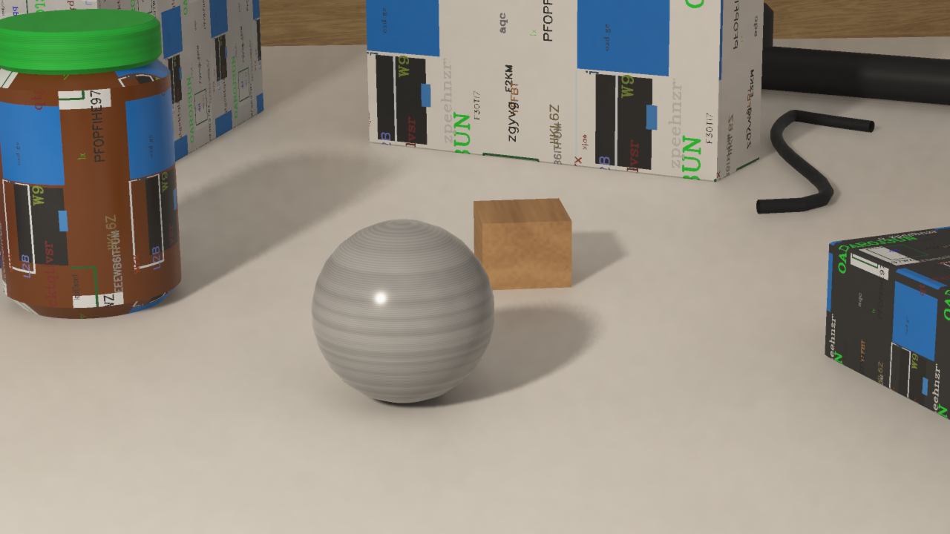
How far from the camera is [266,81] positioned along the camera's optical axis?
116.6cm

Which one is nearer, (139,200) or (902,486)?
(902,486)

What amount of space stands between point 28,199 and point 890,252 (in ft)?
0.984

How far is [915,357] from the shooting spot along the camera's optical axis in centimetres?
60.1

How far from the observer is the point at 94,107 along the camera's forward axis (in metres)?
0.675

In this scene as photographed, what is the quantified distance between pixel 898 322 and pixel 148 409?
237 mm

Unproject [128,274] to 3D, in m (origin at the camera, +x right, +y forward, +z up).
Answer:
(-0.125, 0.696, -0.003)

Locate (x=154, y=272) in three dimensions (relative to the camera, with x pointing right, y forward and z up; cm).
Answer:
(-11.7, 70.4, -0.2)

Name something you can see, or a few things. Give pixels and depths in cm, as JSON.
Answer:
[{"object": "block", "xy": [524, 242], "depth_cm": 72.6}, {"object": "jar", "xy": [87, 164], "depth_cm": 68.0}]

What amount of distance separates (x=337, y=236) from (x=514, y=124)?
0.538 ft

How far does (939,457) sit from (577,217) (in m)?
0.300

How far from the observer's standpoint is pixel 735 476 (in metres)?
0.547

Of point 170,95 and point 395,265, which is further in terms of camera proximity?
point 170,95

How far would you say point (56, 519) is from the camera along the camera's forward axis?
1.716 ft

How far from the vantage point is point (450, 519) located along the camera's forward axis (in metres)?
0.520

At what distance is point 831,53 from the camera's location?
1.089m

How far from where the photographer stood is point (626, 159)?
917mm

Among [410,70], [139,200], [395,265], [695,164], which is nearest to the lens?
[395,265]
